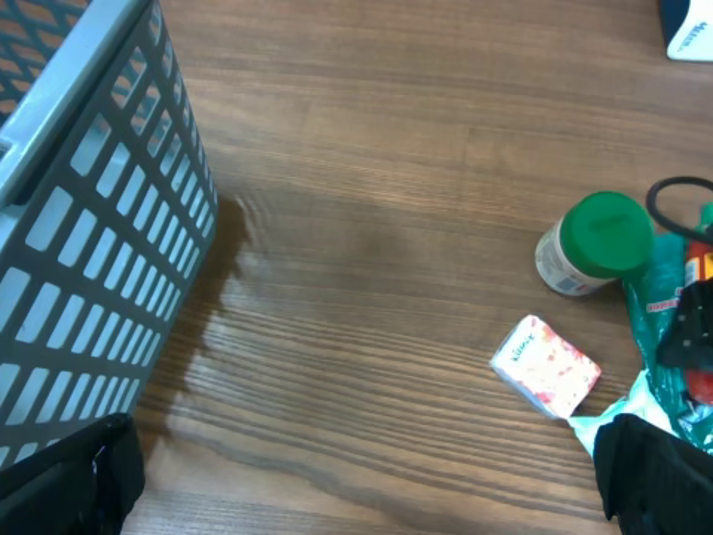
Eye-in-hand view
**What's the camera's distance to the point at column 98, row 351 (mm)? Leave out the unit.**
278

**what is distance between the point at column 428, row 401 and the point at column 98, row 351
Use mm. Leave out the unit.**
254

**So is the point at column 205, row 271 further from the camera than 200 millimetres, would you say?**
yes

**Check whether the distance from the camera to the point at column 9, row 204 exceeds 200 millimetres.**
no

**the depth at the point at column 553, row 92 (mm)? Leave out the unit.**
502

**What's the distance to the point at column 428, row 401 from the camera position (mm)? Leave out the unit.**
408

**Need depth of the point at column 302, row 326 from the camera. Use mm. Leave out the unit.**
428

